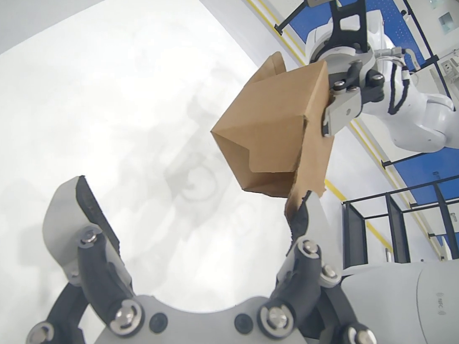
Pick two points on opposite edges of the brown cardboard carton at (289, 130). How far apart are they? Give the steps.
Real size ≈ 12.1 cm
Endpoints: (245, 190), (328, 80)
Apparent size = √((328 - 245)² + (190 - 80)²) = 138 px
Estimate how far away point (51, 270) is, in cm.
18.4
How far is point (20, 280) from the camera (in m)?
0.168
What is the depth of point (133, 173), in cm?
26.3
